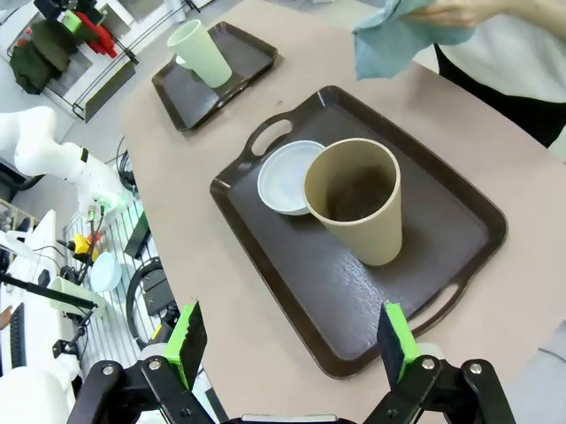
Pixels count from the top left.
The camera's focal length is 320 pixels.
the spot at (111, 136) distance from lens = 2.78 m
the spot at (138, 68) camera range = 3.31 m
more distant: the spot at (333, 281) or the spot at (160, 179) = the spot at (160, 179)
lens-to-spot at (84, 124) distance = 3.36 m
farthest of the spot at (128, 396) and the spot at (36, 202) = the spot at (36, 202)
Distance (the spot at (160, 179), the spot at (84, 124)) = 3.70 m
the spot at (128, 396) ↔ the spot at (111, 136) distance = 3.28 m
